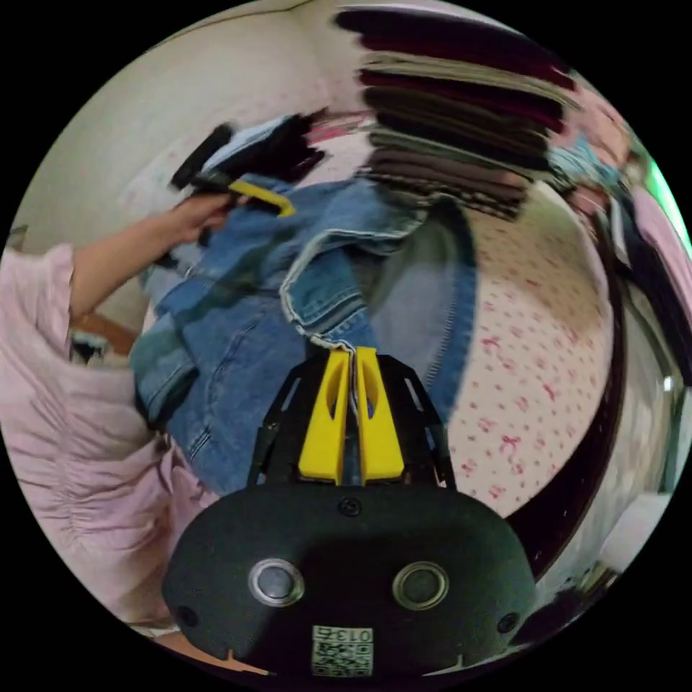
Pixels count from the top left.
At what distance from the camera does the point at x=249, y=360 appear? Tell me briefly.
The point at x=249, y=360 has a depth from the camera of 26.7 cm.
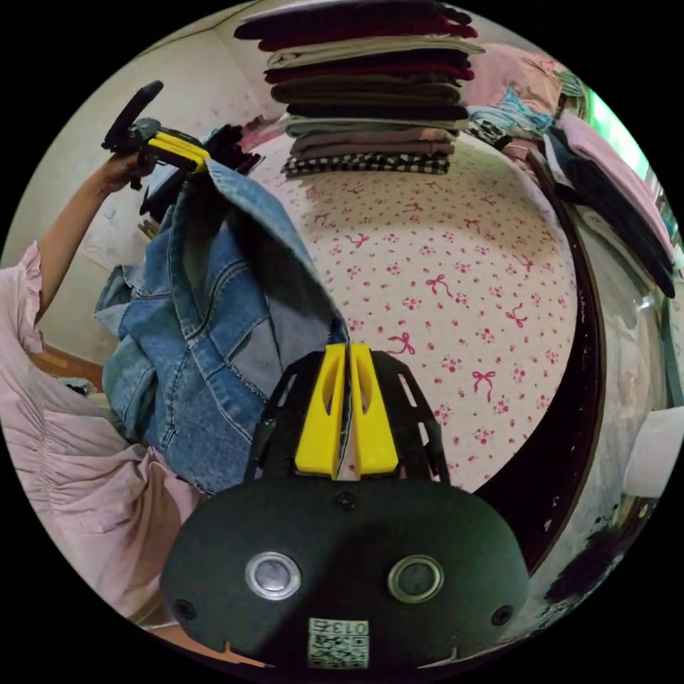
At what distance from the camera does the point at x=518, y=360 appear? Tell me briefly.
The point at x=518, y=360 has a depth from the camera of 16.9 cm.
